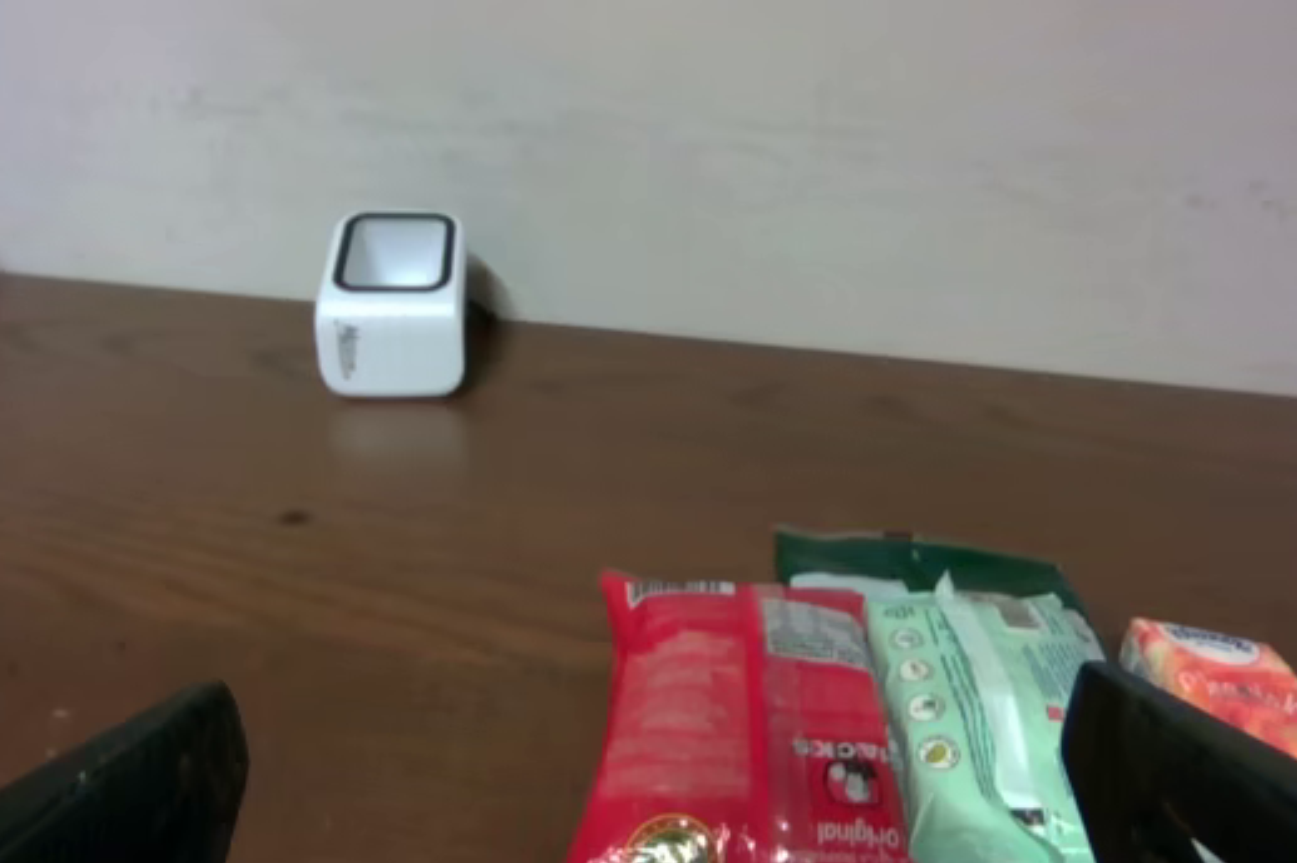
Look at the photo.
narrower than 100 millimeters, the white barcode scanner?
yes
Judging from the image, how far is the orange carton at <1225, 673> from the red snack bag at <743, 814>?
192 millimeters
